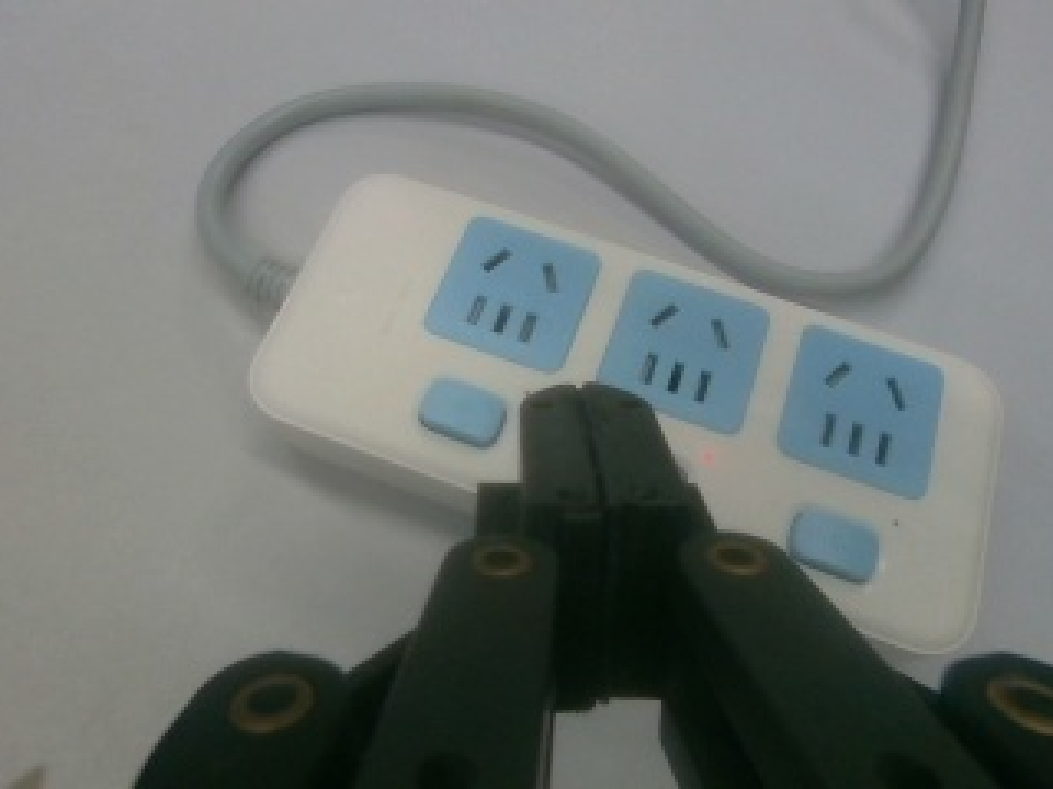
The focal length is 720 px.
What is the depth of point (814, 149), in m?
0.22
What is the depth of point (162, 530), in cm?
17.6
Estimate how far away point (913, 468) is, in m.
0.16
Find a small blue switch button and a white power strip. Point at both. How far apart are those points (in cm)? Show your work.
Small blue switch button: pixel (462, 409), depth ≈ 15.7 cm
White power strip: pixel (462, 304), depth ≈ 16.7 cm
Difference in the image plane ≈ 2.4 cm
Depth difference = 16.7 - 15.7 = 1.0 cm
Straight-line distance = √(difference in the image plane² + depth difference²) = √(2.4² + 1.0²) = 2.6 cm
